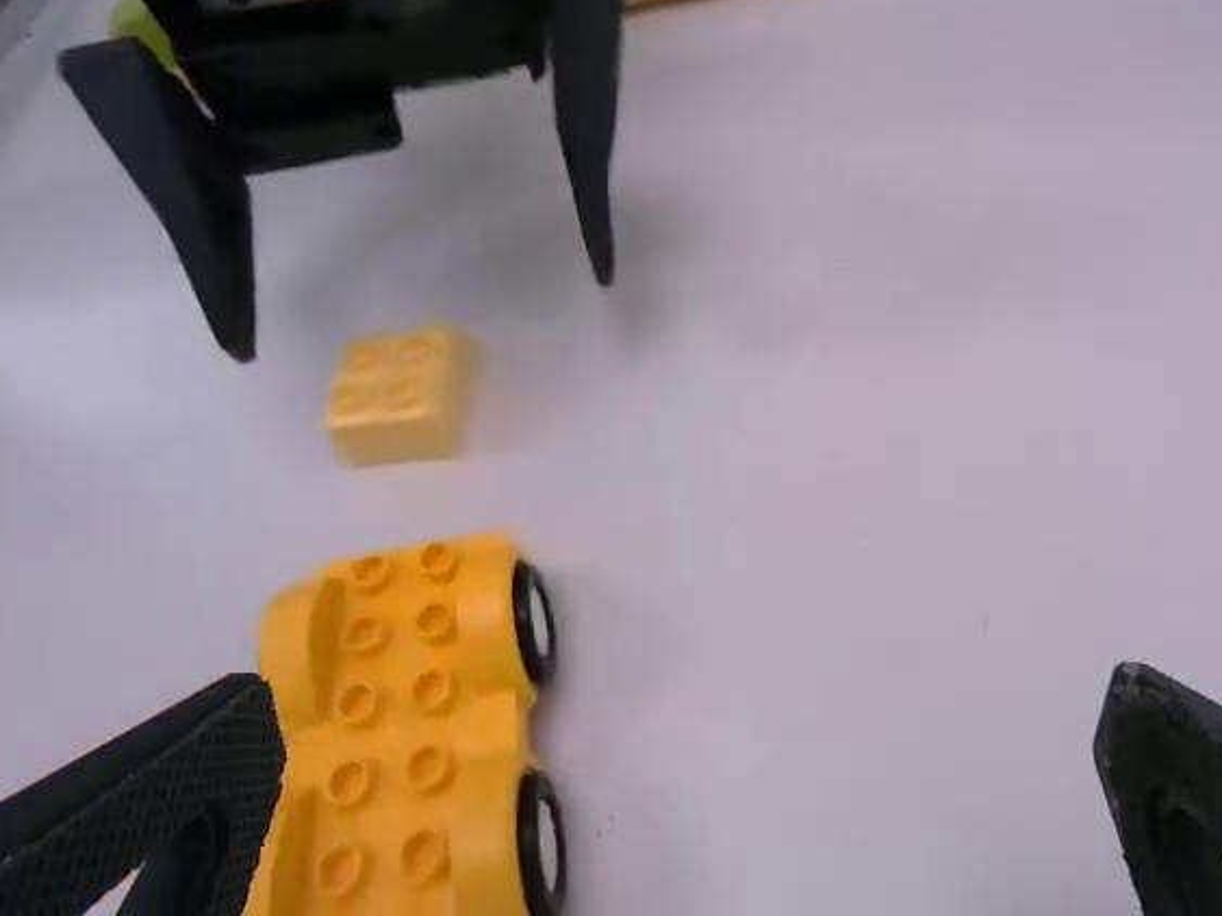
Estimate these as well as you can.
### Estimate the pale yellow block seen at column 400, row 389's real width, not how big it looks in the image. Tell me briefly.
0.040 metres wide.

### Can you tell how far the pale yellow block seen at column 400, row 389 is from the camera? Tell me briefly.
Somewhere near 0.242 metres.

